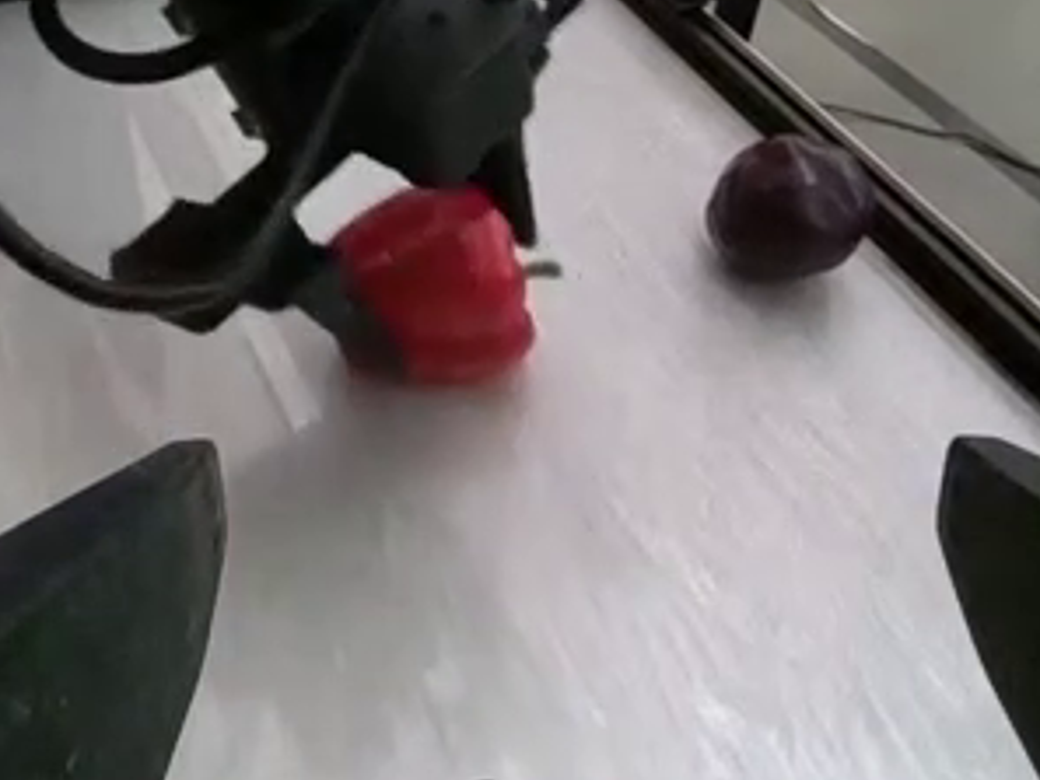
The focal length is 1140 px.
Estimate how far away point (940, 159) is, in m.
2.235
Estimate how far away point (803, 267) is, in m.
0.480
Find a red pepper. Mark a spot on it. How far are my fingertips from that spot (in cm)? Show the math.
Where the fingertips would meet: pixel (593, 497), depth ≈ 10.9 cm
Red pepper: pixel (432, 260), depth ≈ 38.8 cm
Ahead = object depth − fingertip depth = 38.8 − 10.9 = 27.9 cm
Right of the fingertips ≈ -2.8 cm
Down from the fingertips ≈ -3.3 cm
Distance = √(ahead² + right² + down²) = √(27.9² + (-2.8)² + (-3.3)²) = 28.2 cm
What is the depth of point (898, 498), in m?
0.414
